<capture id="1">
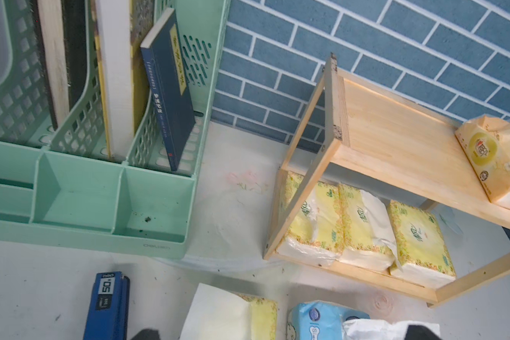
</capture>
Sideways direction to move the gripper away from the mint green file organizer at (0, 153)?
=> right
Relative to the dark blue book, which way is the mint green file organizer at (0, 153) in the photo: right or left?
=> left
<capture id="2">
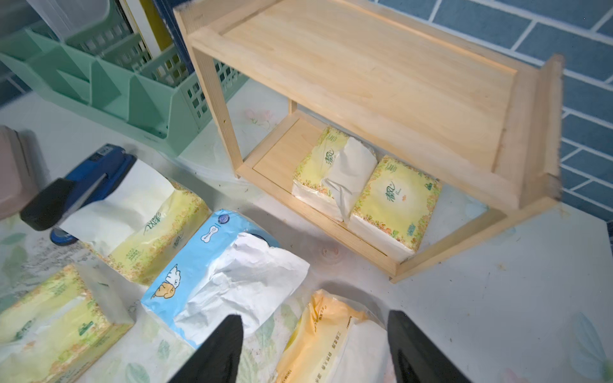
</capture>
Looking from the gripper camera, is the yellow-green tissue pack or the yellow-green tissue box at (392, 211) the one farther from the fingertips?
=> yellow-green tissue pack
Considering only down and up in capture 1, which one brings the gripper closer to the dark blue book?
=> up
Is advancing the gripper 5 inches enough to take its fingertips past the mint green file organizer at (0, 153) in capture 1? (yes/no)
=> No.
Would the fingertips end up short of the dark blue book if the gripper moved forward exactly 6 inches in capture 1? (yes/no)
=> Yes.
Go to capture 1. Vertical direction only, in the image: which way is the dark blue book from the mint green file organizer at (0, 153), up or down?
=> up
